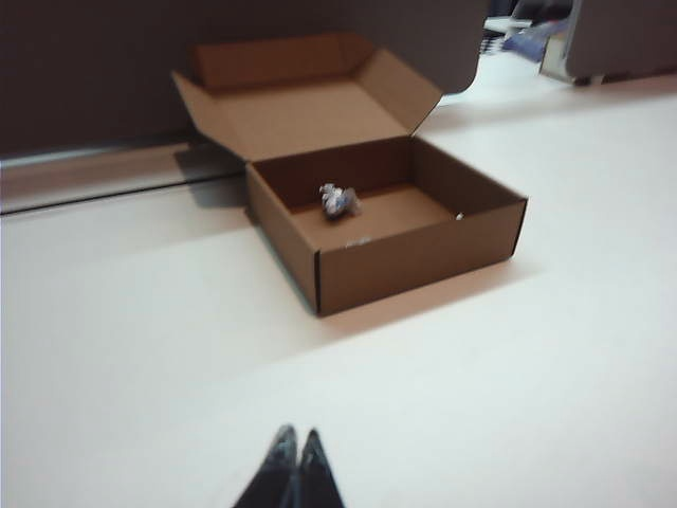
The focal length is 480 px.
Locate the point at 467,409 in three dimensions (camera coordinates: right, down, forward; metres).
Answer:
(0.079, 0.101, 0.318)

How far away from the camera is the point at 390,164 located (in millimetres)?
567

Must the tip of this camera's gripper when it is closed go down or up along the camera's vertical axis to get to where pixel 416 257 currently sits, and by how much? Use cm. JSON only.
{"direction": "up", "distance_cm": 3.6}

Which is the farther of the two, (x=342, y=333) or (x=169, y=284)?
(x=169, y=284)

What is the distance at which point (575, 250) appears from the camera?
475 millimetres

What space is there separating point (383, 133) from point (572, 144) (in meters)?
0.319

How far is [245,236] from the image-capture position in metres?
0.491

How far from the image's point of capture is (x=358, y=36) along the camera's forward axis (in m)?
0.684

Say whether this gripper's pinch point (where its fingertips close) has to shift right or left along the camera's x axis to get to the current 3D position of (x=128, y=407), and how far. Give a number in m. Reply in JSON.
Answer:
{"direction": "left", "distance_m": 0.135}

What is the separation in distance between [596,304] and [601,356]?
63 millimetres

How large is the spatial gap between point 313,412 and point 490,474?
113 millimetres

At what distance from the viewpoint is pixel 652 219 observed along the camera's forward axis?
0.524 metres

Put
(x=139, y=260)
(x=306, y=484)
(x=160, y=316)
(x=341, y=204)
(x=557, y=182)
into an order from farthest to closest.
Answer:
(x=557, y=182)
(x=341, y=204)
(x=139, y=260)
(x=160, y=316)
(x=306, y=484)

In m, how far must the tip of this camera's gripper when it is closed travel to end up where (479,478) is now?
0.222

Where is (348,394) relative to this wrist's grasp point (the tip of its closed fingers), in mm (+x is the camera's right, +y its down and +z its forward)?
(10, 57, 232)

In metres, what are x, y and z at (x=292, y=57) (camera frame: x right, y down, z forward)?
(-0.075, -0.269, 0.655)

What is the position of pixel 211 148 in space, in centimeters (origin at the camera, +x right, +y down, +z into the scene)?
(-19.3, -15.0, 67.9)

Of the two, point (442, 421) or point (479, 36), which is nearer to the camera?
point (442, 421)

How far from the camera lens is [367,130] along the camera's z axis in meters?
0.565

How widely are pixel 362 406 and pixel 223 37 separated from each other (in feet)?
1.738

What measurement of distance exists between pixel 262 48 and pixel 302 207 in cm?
25.2

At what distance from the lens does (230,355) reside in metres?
0.356

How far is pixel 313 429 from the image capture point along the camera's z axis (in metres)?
0.304

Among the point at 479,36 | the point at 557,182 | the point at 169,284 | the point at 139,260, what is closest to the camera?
the point at 169,284

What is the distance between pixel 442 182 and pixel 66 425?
409 mm

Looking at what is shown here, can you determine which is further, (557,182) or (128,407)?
(557,182)

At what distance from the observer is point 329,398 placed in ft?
1.064
